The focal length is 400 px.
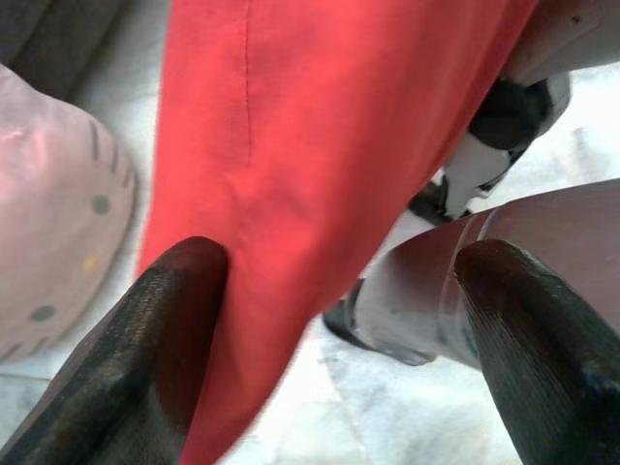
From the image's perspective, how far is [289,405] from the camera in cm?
62.8

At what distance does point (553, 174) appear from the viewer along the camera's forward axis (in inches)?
27.36

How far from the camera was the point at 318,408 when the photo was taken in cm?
62.3

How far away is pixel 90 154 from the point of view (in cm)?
59.3

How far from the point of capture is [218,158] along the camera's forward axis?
0.299 feet

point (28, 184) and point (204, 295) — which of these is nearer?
point (204, 295)

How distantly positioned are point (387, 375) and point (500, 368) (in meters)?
0.583

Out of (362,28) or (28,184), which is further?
(28,184)

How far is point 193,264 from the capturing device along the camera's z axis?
0.077 meters

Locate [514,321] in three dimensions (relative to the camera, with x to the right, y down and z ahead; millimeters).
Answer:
(39, 17, 74)

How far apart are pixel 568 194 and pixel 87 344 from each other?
0.168 m

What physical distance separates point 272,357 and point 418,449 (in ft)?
2.070

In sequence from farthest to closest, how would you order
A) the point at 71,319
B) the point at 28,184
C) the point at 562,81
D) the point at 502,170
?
1. the point at 71,319
2. the point at 28,184
3. the point at 502,170
4. the point at 562,81

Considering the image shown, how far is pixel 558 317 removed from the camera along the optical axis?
0.218 ft

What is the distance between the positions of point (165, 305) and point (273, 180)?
0.031 m

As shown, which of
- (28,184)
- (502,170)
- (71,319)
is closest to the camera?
(502,170)

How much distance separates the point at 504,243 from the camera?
0.303ft

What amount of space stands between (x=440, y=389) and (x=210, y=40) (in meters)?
0.644

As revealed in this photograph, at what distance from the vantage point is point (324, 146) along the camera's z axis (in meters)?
0.070

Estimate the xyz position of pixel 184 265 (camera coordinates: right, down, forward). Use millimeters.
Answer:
(-24, 7, 75)

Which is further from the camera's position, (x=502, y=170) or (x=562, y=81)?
(x=502, y=170)

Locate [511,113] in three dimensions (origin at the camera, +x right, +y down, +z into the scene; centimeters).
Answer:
(17.3, -9.9, 33.3)

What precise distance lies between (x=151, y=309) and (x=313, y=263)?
0.095ft
